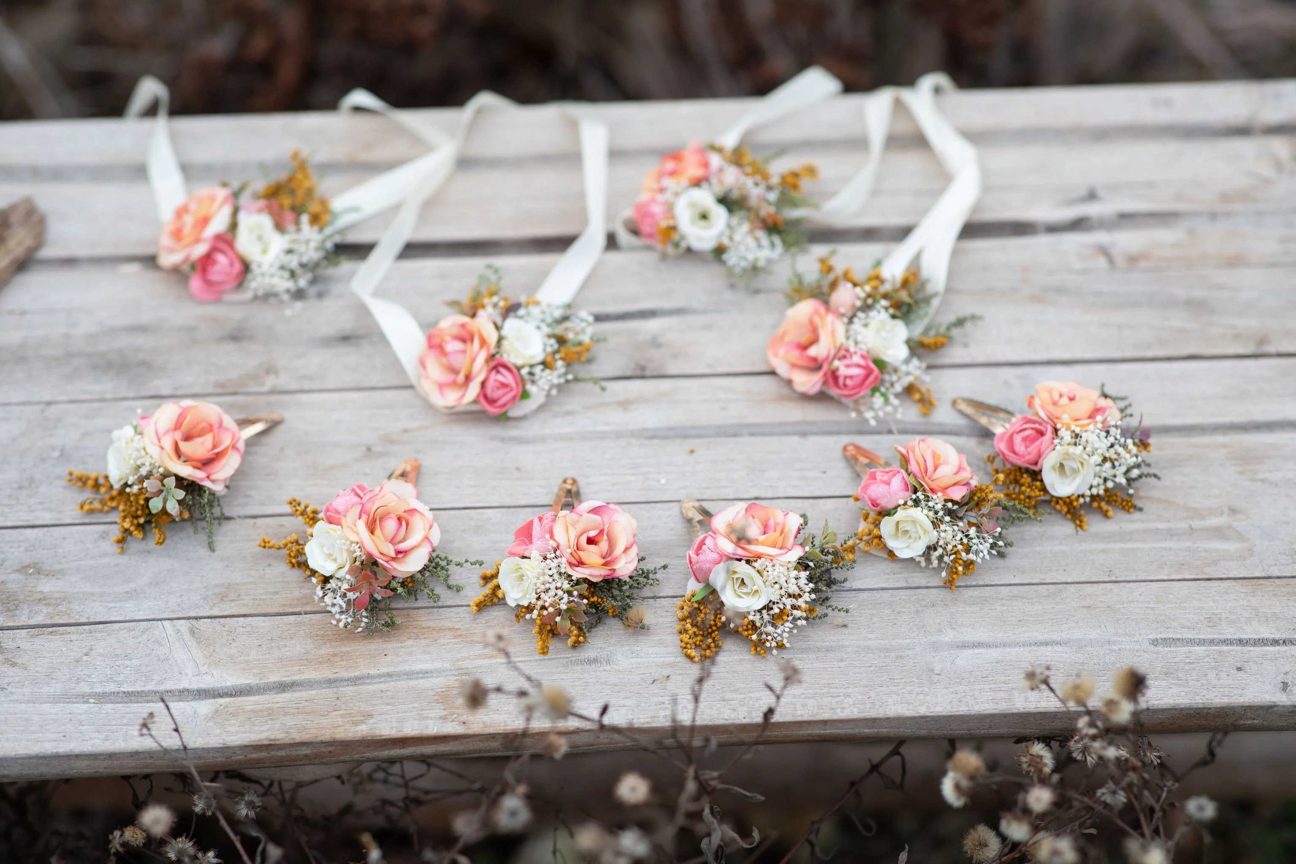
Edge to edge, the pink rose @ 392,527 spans 46mm.
